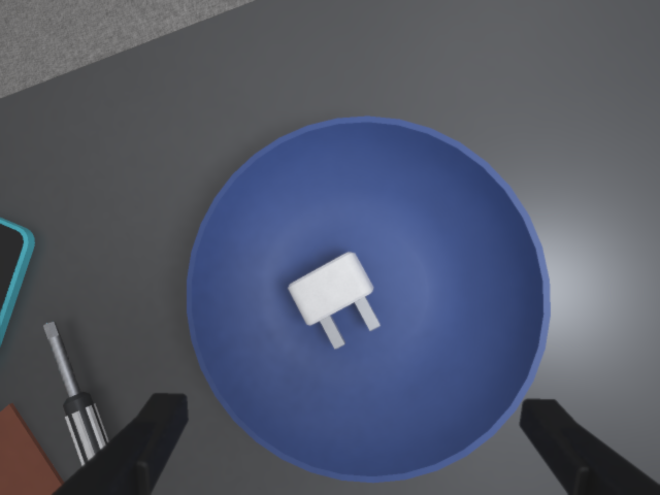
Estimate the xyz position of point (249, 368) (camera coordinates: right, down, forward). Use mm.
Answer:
(-45, 68, 230)

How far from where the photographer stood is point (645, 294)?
21.6 centimetres

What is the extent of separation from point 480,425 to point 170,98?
26.1 centimetres

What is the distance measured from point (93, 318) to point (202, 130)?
0.143 m

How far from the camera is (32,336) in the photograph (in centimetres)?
27.8

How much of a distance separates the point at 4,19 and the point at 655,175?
1.484 metres

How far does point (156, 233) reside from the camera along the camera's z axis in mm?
264

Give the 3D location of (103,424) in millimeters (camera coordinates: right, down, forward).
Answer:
(-147, 115, 267)

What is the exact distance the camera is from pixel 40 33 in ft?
3.542

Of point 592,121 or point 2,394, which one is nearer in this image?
point 592,121

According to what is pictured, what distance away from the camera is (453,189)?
214 mm

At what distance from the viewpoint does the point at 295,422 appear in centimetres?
22.2

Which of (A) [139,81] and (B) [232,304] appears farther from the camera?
(A) [139,81]

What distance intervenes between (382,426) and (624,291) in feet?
0.484

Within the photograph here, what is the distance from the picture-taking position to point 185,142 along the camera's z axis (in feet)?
0.862

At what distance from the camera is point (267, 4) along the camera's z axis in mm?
256

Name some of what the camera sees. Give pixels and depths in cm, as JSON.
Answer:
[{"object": "tile", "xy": [23, 459], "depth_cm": 27.3}, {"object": "bowl", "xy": [425, 299], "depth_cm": 23.1}, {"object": "plug", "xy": [334, 294], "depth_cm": 21.5}, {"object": "screwdriver", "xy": [76, 403], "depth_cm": 25.5}]

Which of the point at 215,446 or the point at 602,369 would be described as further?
the point at 215,446
